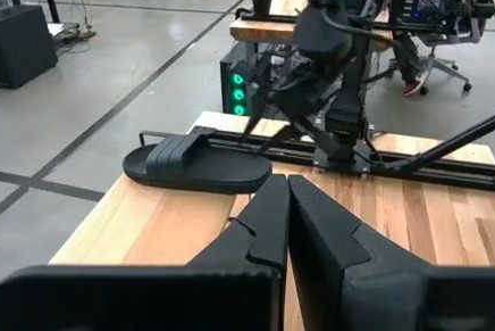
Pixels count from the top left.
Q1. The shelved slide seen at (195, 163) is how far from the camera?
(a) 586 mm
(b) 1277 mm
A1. a

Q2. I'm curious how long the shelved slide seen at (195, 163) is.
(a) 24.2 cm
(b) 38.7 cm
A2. a

